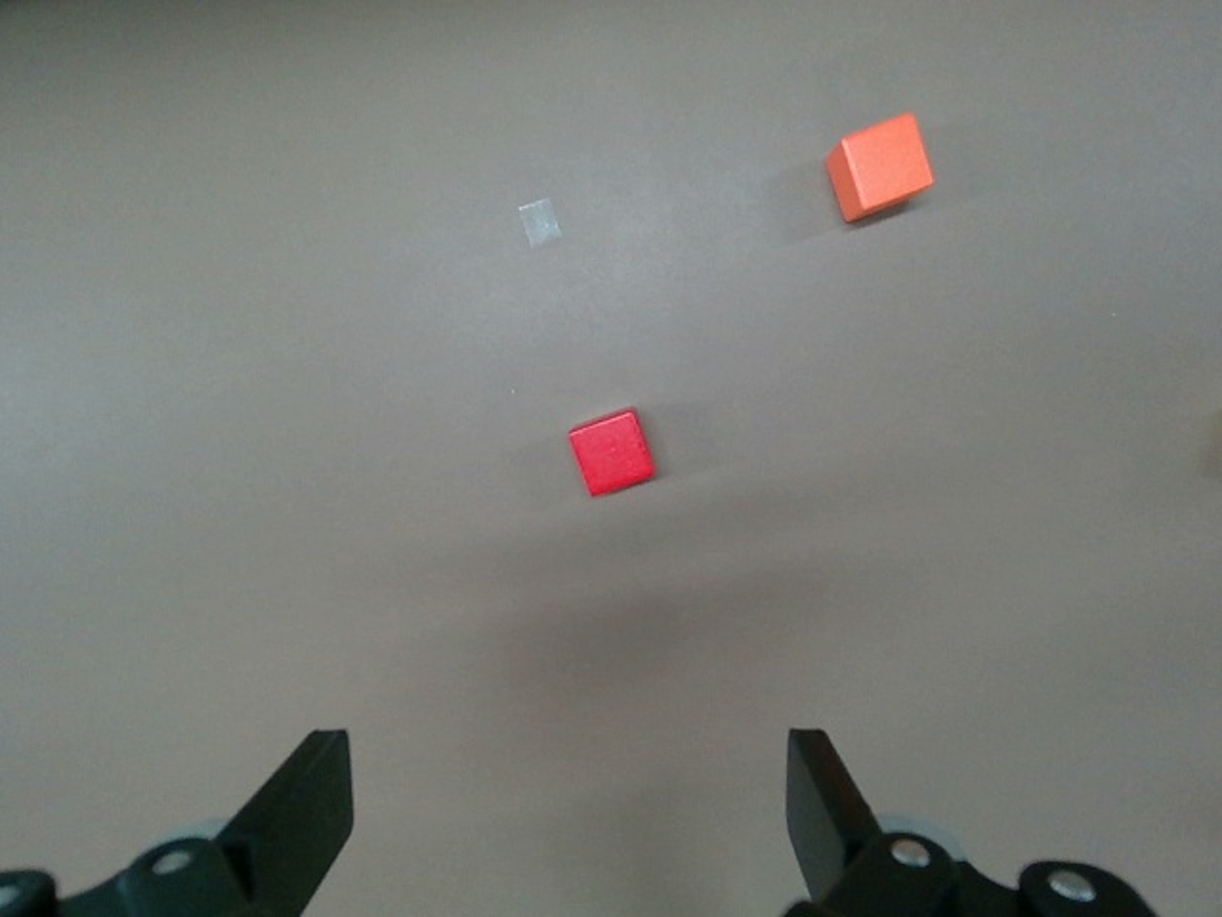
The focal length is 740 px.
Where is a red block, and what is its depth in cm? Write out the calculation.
Pixel: (608, 444)
Edge pixels: (601, 419), (624, 488)
Span in the image = sqrt((624 - 601)^2 + (488 - 419)^2) = 73 px
Actual span ≈ 5.1 cm
Depth = focal length * actual span / span in the image = 740 * 5.1 / 73 = 51.7 cm
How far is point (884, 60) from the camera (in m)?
0.522
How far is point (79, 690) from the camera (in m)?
0.619
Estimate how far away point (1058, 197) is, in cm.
53.0
